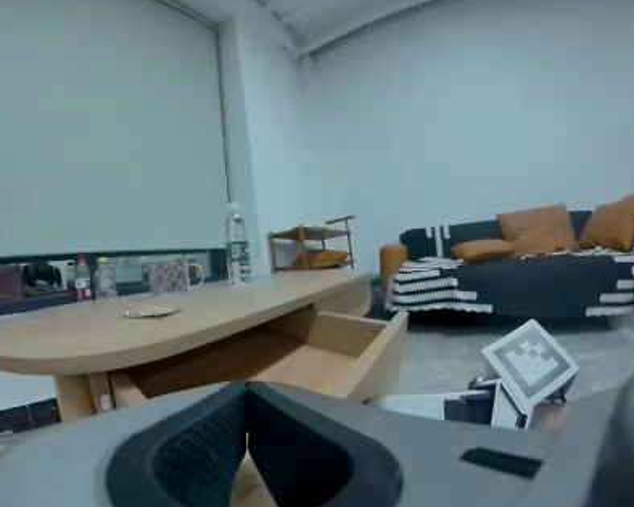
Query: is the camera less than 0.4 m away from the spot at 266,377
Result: Yes.
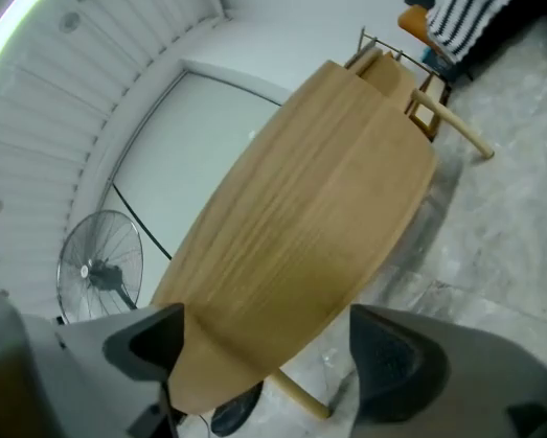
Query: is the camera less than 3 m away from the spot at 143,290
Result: Yes.
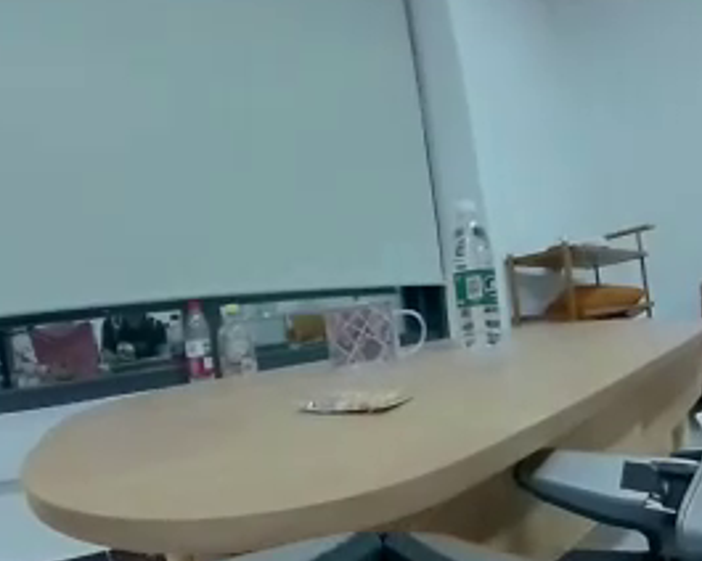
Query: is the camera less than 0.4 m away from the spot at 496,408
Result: Yes.
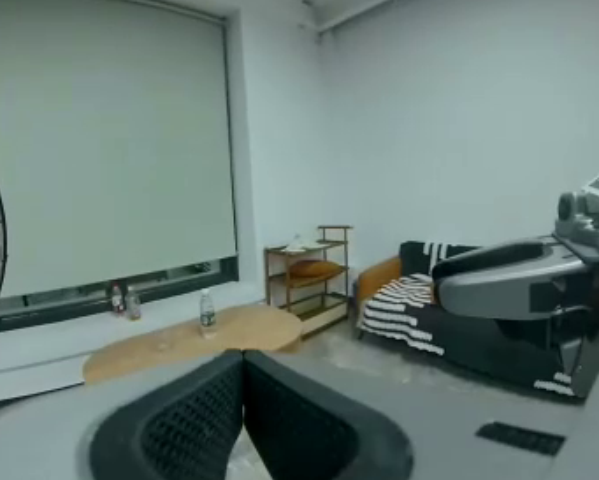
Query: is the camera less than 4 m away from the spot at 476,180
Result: Yes.
